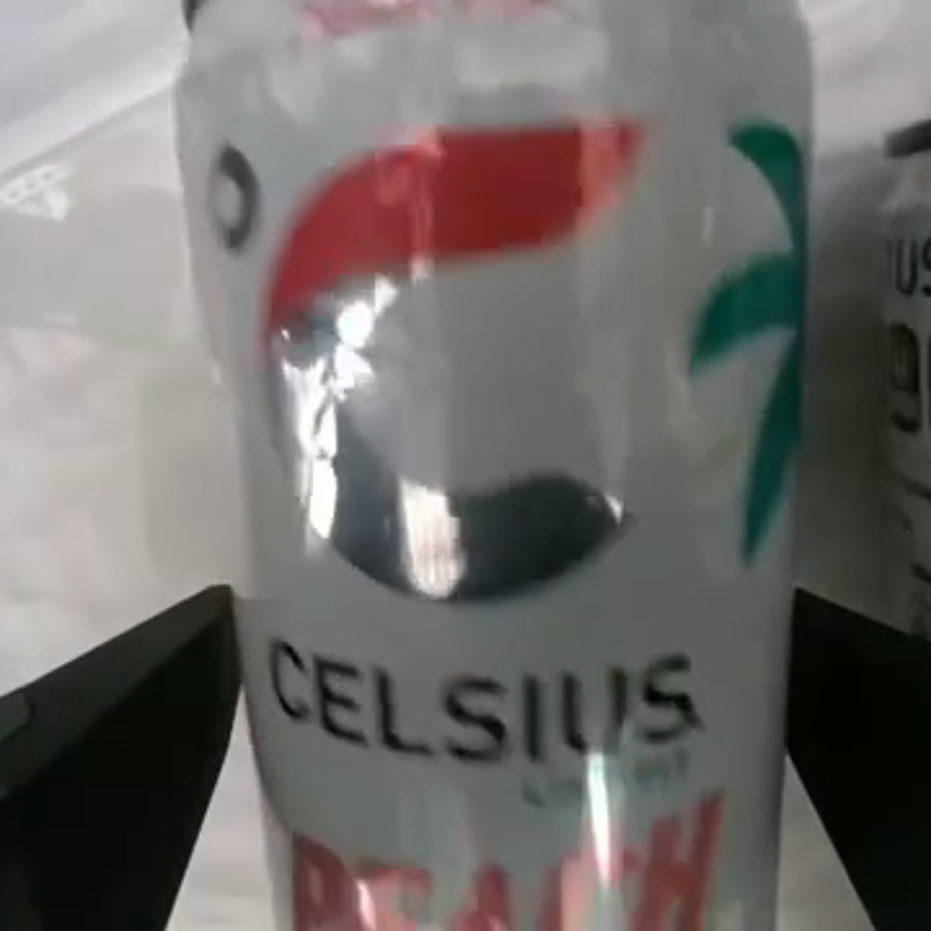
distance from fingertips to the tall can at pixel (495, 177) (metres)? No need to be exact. 0.06 m
